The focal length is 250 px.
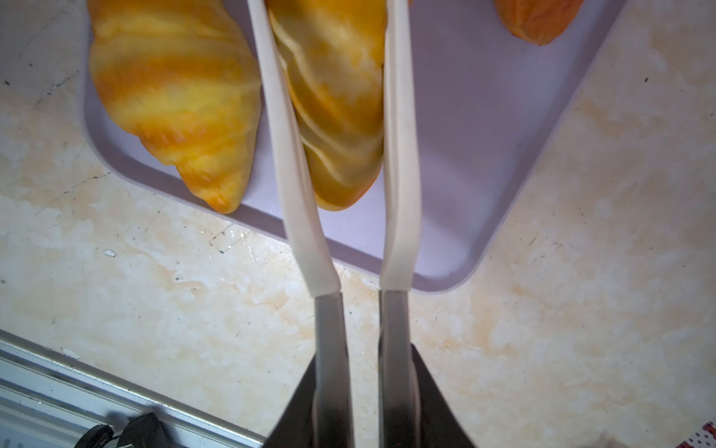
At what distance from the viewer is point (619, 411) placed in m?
0.26

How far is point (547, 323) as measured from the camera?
0.22m

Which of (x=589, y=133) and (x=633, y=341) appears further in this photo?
(x=633, y=341)

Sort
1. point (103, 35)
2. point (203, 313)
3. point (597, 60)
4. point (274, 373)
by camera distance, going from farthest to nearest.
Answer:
point (274, 373) → point (203, 313) → point (597, 60) → point (103, 35)

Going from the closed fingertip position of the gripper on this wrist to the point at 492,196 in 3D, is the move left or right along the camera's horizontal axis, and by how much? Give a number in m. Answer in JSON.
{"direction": "right", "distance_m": 0.093}

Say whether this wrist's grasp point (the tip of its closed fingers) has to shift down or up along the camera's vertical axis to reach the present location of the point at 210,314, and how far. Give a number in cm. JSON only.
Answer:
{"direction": "down", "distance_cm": 2.2}

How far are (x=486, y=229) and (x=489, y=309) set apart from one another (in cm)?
7.2

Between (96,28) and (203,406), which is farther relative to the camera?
(203,406)

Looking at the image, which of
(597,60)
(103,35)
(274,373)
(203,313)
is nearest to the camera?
(103,35)

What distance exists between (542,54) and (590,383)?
282mm

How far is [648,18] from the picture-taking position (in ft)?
0.51

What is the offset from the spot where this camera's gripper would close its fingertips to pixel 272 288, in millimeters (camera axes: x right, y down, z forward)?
(-70, 1, 104)

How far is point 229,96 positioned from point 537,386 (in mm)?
332

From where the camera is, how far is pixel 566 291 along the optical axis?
0.21 metres

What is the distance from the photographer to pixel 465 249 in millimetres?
190

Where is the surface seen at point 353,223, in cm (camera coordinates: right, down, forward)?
(-0.7, 0.3, 18.2)

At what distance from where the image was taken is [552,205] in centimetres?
18.7

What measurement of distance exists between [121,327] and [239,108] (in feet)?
0.67

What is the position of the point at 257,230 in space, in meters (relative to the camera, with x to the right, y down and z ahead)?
(-0.071, 0.008, 0.168)

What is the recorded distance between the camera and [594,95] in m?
0.17

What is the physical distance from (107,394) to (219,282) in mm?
154

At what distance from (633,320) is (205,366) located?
380 millimetres

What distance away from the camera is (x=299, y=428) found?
0.06 metres

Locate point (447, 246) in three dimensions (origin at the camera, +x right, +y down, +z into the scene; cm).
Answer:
(6.3, 2.0, 18.9)

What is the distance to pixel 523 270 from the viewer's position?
20.2cm

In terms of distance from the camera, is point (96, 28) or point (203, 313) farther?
point (203, 313)

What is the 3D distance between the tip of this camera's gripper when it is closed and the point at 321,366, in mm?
39
